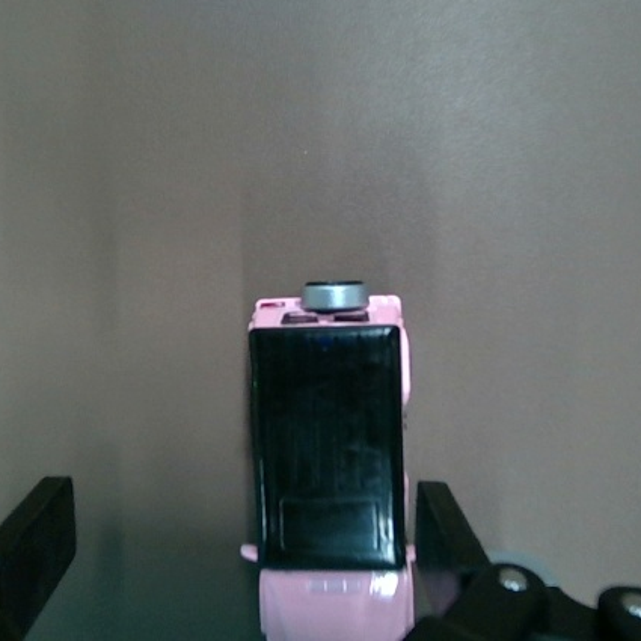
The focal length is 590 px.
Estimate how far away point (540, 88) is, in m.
0.202
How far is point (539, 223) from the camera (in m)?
0.204
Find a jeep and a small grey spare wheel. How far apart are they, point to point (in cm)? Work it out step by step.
Jeep: at (331, 477), depth: about 16.1 cm
Small grey spare wheel: at (334, 296), depth: about 17.3 cm
Offset across the image: about 5.0 cm
Depth offset = 17.3 - 16.1 = 1.2 cm
Straight-line distance = sqrt(offset across the image^2 + depth offset^2) = sqrt(5.0^2 + 1.2^2) = 5.1 cm
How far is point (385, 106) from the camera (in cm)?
20.6
